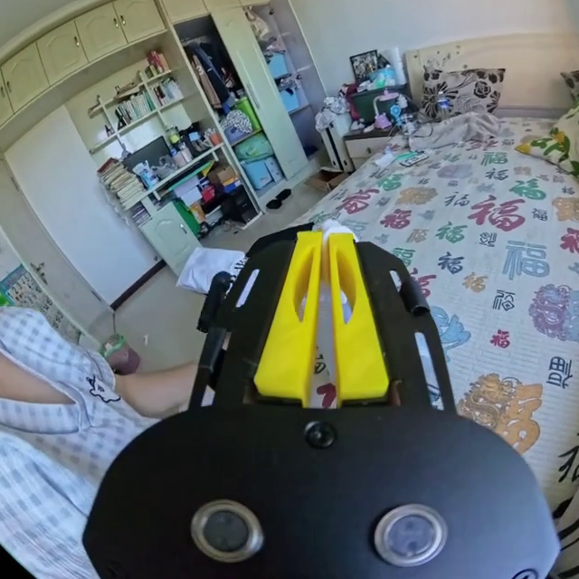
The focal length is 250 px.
More than 2 meters between the camera and the point at 271,173? Reply YES or NO.
Answer:
YES.
Depth reading at the point at 104,121? Round it.
Answer:
2.2 meters.
How far is the point at 157,73 from me, looking through this camera? Round it.
Answer:
2.2 meters.
Tell me the distance between the camera and the point at 393,81. Round it.
Answer:
1.8 meters.
Can you see whether the point at 511,435 or the point at 485,95 is farther from the camera?
Answer:
The point at 485,95.
the point at 340,139 further than 2 meters from cam
Reply YES or NO.
Answer:
YES.
Tell me the distance between the point at 393,81 and the point at 104,121. Round it.
Answer:
3.4 meters.
